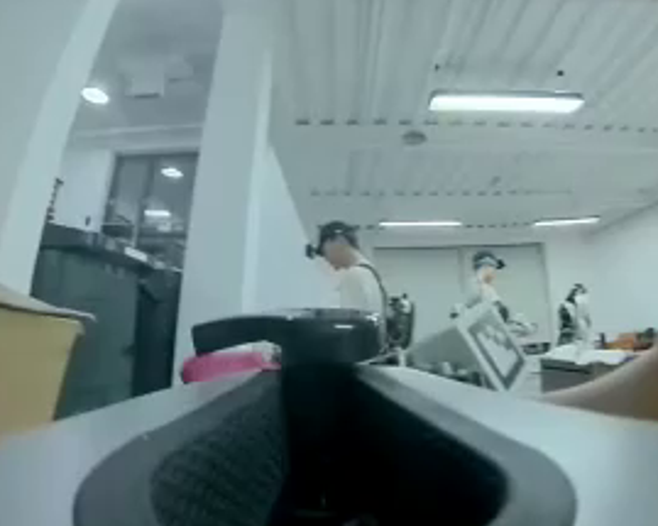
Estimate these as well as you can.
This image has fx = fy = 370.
**Question:** Taking depth into account, what's the distance between point 368,89 and point 6,392?
(A) 1126 centimetres
(B) 298 centimetres
(C) 2188 centimetres
(D) 579 centimetres
**Answer:** (B) 298 centimetres

**Question:** From this vantage point, how far off is point 194,216?
(A) 97 centimetres
(B) 141 centimetres
**Answer:** (B) 141 centimetres

**Question:** What's the depth of point 556,270 in this frame?
(A) 461 centimetres
(B) 988 centimetres
**Answer:** (A) 461 centimetres

**Question:** What is the distance between point 194,216 and point 387,64, measured point to point?
(A) 90 centimetres
(B) 191 centimetres
(C) 42 centimetres
(D) 408 centimetres
**Answer:** (B) 191 centimetres

**Question:** Is point 441,37 nearer the camera than point 6,392 is?
(A) Yes
(B) No
**Answer:** (B) No

